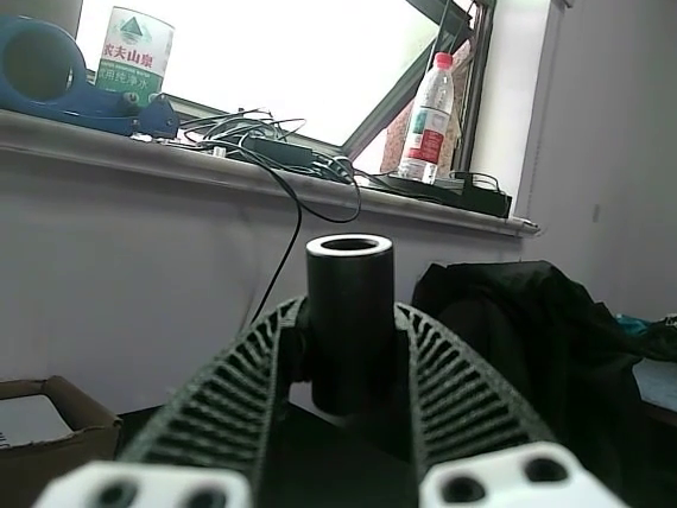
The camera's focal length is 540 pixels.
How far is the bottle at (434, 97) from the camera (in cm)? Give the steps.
Physical size ~ 23.8 cm
Opposite edges: (414, 179), (446, 54)
Size in pixels = sqrt((446 - 414)**2 + (179 - 54)**2) = 129 px
Distance = focal length * physical size / size in pixels = 540 * 23.8 / 129 = 99.6 cm
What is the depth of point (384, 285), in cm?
11.8
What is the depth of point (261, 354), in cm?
10.6
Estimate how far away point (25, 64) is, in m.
0.465
